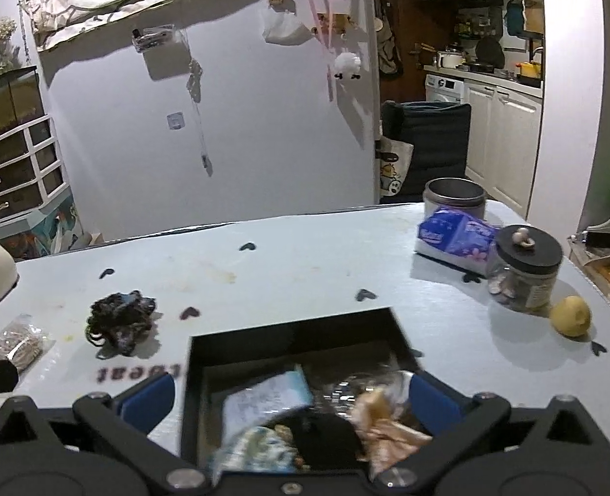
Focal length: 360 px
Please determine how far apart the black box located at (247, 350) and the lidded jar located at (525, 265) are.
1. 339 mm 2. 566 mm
1
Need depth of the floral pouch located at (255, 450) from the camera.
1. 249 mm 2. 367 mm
1
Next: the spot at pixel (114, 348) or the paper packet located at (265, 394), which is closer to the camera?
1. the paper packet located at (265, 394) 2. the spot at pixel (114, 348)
1
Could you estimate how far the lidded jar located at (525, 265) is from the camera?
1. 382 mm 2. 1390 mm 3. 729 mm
1
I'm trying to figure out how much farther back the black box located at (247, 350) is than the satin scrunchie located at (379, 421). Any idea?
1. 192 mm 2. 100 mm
2
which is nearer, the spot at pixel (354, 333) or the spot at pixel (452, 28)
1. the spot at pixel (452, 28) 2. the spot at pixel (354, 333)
2
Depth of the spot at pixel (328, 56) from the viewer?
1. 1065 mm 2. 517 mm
1
